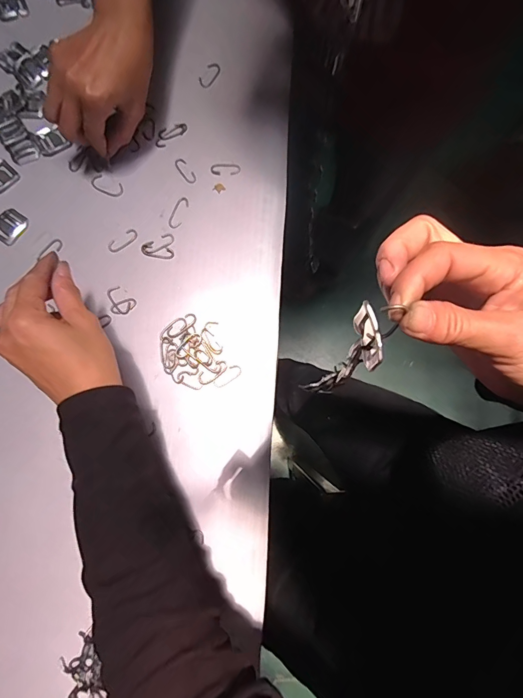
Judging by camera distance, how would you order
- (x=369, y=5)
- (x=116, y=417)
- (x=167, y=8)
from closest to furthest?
(x=116, y=417) → (x=369, y=5) → (x=167, y=8)

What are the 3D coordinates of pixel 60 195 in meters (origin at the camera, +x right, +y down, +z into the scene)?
(-0.215, -0.164, 0.409)

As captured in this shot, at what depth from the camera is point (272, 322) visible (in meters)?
0.382

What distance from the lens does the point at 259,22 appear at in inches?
17.61

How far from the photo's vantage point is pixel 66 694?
1.044 ft

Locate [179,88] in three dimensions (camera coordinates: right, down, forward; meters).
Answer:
(-0.092, -0.293, 0.431)

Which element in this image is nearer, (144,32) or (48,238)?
(144,32)

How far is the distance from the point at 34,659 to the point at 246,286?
377mm

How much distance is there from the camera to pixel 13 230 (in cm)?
40.0

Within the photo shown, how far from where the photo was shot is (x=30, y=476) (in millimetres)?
356

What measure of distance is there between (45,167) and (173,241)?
0.165 metres

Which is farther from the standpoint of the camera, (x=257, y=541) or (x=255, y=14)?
(x=255, y=14)

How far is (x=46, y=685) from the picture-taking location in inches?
12.61

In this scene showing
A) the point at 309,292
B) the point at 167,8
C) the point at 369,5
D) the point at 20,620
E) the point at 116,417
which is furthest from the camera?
the point at 309,292

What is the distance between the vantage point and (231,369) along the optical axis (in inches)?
14.72

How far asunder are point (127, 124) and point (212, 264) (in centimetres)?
15.7

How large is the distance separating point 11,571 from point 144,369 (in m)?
0.211

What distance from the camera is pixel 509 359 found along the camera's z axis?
7.04 inches

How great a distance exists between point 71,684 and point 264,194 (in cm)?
48.2

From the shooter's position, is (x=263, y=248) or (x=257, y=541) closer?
(x=257, y=541)

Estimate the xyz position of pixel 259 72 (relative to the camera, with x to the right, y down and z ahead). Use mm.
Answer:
(-3, -315, 436)

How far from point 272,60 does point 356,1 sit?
0.439ft

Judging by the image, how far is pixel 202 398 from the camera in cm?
37.1
